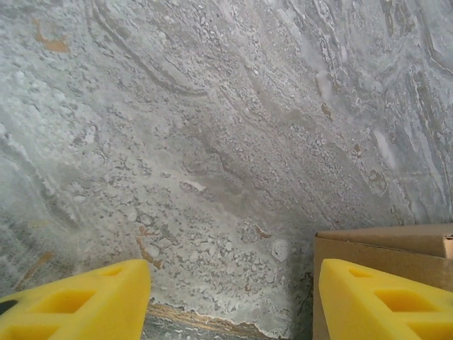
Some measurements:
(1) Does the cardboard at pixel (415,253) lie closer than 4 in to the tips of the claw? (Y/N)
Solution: Y
